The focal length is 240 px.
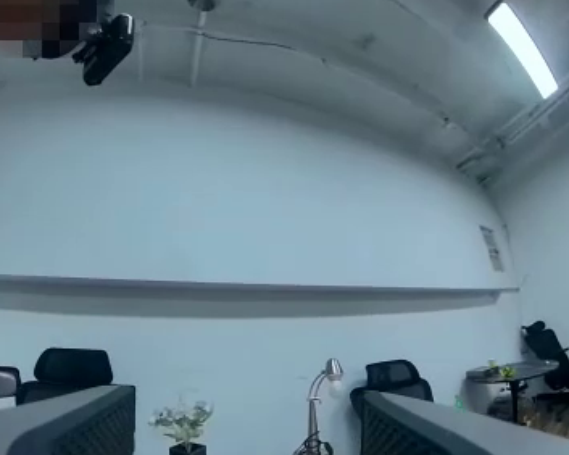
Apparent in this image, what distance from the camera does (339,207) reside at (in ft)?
5.430

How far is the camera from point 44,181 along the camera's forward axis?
0.964 metres

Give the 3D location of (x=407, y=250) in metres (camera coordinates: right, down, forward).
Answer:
(0.907, 0.148, 1.750)

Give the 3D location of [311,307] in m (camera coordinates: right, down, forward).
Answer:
(0.170, 0.464, 1.391)

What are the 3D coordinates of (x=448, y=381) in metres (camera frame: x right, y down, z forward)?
(1.380, 1.154, 1.573)

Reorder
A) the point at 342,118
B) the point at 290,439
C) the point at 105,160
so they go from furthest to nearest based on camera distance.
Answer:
1. the point at 342,118
2. the point at 105,160
3. the point at 290,439

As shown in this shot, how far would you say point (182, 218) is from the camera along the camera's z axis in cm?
118.3

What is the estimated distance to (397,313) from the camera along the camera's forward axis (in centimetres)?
163.6

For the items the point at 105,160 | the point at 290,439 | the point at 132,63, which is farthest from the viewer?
the point at 132,63

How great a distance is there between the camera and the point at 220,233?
48.17 inches

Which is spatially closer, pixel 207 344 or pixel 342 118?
pixel 207 344

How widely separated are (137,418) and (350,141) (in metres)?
2.411

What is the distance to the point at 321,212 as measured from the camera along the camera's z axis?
5.149ft

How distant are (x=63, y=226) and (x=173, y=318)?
0.727m

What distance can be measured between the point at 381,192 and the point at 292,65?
1.185m

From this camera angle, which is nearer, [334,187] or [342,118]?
[334,187]

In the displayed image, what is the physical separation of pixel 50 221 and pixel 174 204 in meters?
0.654

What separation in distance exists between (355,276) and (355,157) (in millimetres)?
1041

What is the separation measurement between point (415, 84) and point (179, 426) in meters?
3.048

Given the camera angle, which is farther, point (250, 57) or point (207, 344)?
point (250, 57)

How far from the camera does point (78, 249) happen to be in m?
0.896

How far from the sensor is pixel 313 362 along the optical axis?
1.236 meters

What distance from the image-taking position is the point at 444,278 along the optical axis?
1.812 m
